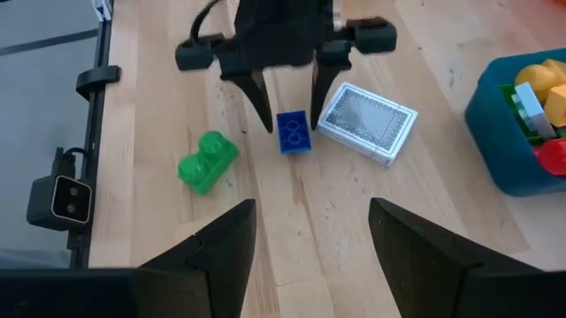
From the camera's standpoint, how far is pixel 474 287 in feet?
0.18

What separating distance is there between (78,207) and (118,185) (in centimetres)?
4.4

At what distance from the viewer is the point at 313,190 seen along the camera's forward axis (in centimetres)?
29.8

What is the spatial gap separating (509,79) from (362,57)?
0.522 ft

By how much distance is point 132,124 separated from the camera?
356mm

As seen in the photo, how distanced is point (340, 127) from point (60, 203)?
11.26 inches

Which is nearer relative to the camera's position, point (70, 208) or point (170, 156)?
point (70, 208)

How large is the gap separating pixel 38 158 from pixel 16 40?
92.3 cm

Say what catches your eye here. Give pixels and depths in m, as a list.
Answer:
- white card pack (367, 121): 0.308 m

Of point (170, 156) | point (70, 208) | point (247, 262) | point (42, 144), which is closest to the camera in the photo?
point (247, 262)

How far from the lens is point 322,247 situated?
27.3 centimetres

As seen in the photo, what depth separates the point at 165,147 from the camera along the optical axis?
336mm

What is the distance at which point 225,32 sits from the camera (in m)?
0.41

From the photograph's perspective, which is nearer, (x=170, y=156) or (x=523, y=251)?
(x=523, y=251)

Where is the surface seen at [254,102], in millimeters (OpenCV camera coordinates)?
(-28, -56, 271)

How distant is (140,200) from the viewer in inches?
12.26

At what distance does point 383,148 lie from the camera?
29.2 centimetres

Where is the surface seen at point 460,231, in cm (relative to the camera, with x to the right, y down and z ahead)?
(16.6, 6.7, 26.7)
